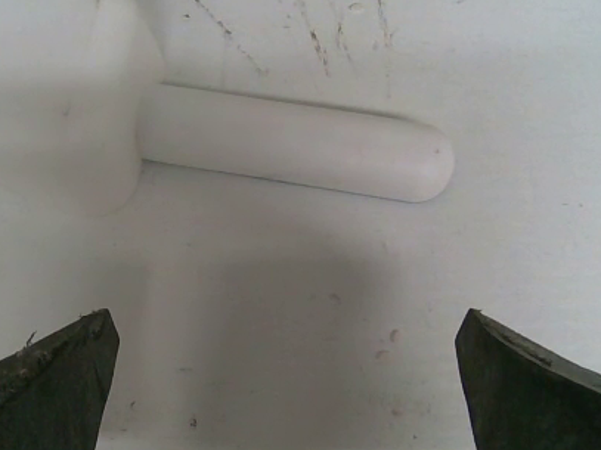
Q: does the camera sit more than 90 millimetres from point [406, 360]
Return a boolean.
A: True
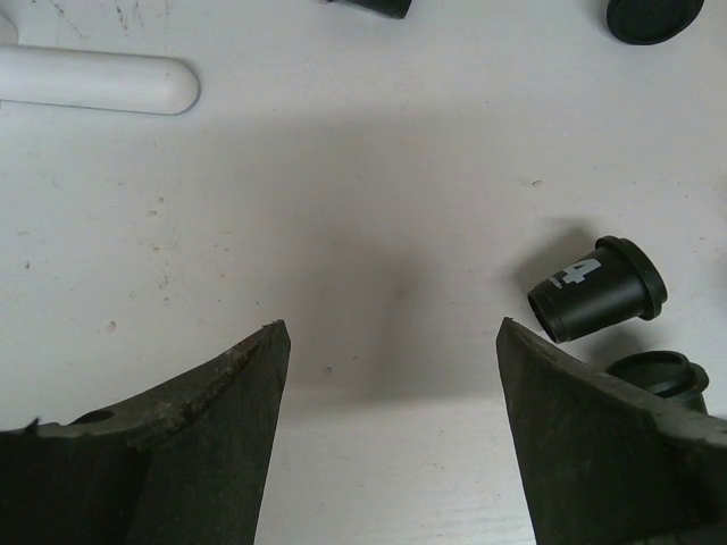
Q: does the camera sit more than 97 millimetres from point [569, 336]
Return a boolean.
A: True
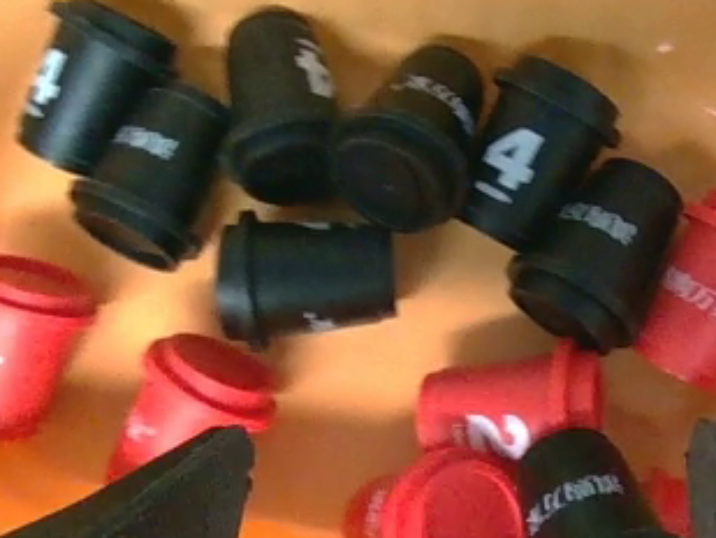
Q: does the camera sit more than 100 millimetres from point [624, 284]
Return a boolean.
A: True
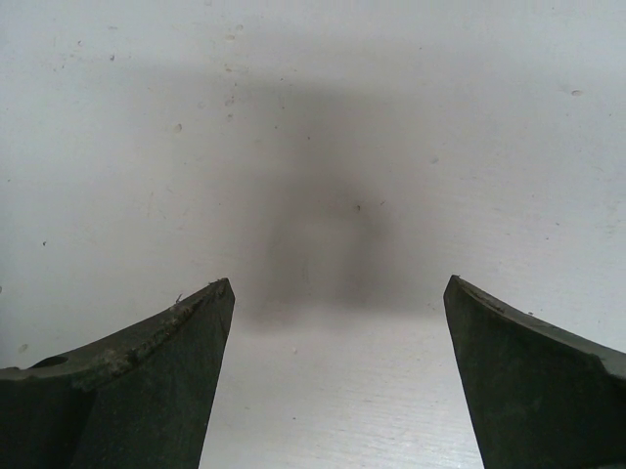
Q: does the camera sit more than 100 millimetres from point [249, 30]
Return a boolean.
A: True
